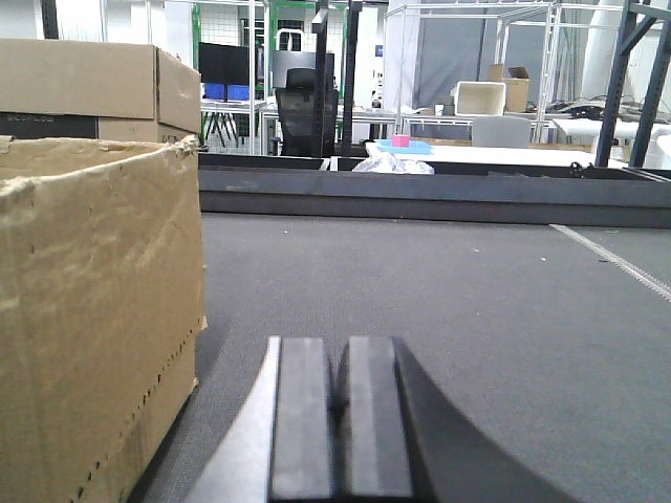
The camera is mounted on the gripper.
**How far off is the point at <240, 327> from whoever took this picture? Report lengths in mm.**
537 millimeters, roughly.

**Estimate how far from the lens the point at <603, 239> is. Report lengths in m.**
0.916 meters, roughly.

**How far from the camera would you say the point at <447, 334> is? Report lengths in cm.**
The depth is 53.5 centimeters.

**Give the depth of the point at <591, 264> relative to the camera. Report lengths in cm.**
Maybe 77.5 centimeters.

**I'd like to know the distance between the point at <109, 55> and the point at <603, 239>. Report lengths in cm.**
It comes to 91.0 centimeters.

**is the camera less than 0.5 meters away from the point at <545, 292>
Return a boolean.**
False

